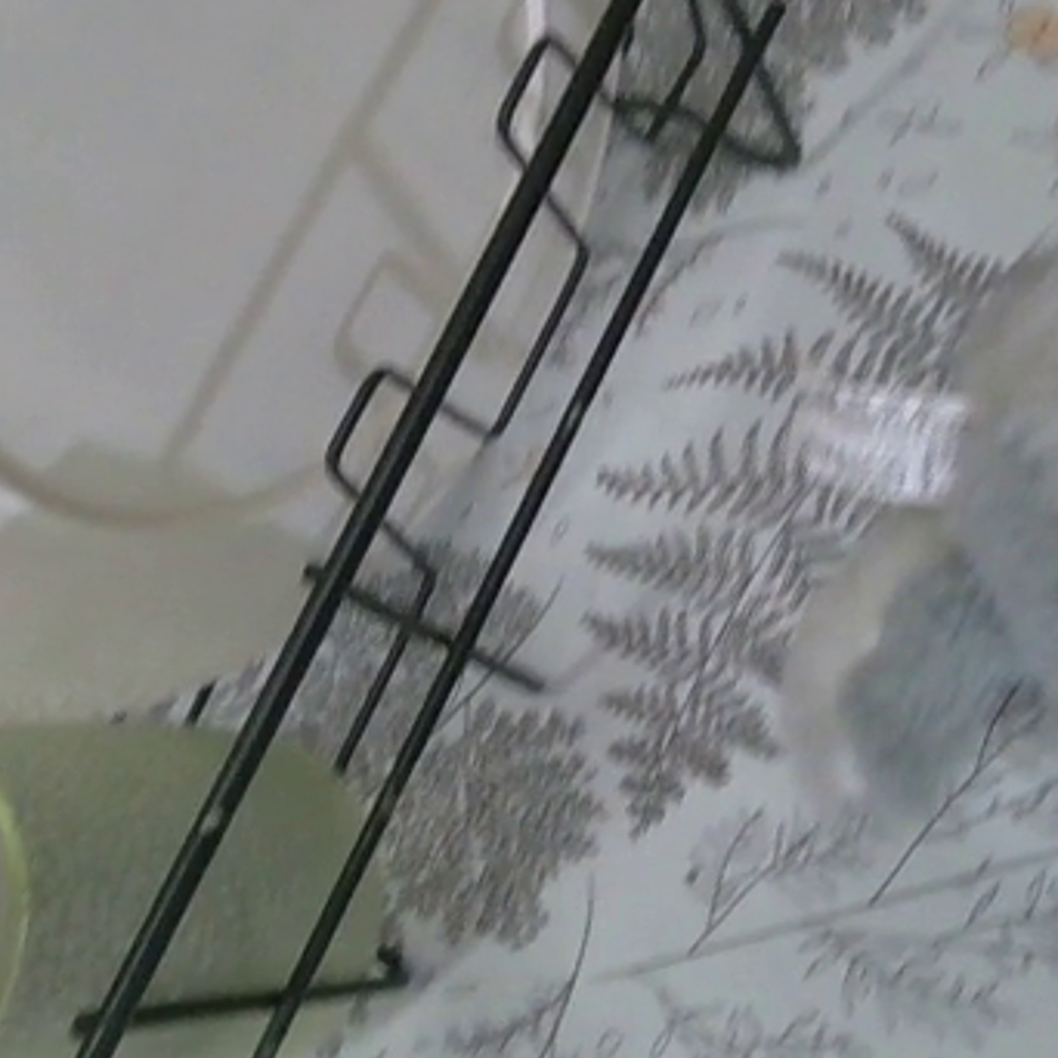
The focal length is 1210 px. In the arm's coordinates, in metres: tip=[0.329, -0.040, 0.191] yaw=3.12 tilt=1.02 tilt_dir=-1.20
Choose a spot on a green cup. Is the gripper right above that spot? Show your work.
Green cup: at (78, 895)
Where the gripper would land: (985, 991)
Gap right in the image ≈ -0.112 m
Gap up in the image ≈ 0.015 m
Image right, in the arm's axes = (cos(yaw), sin(yaw)) = (cos(3.12), sin(3.12)) = (-1.000, 0.022)
Image up, in the arm's axes = (-sin(yaw), cos(yaw)) = (-0.022, -1.000)
Move = gap right × image right + gap up × image up = -0.112 × (-1.000, 0.022) + 0.015 × (-0.022, -1.000) = (0.112, -0.017) m
Goal = tip + move = (0.329, -0.040) + (0.112, -0.017) = (0.441, -0.057) m
Distance to move = √(0.112² + (-0.017)²) = 0.113 m
Lined up (within 0.02 m)? 0.113 ≥ 0.02, so no
